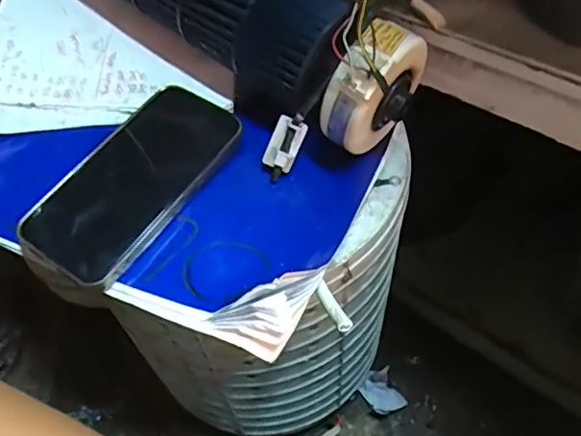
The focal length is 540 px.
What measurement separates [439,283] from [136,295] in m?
0.438

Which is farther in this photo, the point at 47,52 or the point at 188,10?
the point at 47,52

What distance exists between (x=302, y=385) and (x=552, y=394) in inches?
10.85

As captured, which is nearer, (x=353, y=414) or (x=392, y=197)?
(x=392, y=197)

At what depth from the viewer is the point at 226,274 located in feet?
1.141

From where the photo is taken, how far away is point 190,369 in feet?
1.490

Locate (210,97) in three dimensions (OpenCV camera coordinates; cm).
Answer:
(-6.2, -9.3, 42.2)

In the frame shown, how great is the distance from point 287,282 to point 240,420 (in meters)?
0.302

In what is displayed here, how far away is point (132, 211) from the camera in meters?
0.365

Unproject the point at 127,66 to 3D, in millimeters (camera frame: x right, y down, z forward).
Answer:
(-138, -128, 459)

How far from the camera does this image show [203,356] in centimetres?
42.2

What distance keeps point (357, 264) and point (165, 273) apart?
0.129 meters

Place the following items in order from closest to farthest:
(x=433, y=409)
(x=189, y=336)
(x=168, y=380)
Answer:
(x=189, y=336) → (x=168, y=380) → (x=433, y=409)

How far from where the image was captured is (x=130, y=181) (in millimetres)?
384

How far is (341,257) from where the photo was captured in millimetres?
362

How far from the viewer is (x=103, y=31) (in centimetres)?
47.8

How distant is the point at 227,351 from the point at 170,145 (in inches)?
6.30

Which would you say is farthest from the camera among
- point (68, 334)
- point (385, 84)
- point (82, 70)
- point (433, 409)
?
point (68, 334)

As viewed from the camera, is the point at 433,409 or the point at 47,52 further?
the point at 433,409

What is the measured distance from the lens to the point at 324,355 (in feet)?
1.518

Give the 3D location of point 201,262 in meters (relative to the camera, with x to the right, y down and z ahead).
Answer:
(-0.058, 0.029, 0.355)

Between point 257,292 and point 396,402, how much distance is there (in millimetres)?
418

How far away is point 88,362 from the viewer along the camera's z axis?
0.776 m
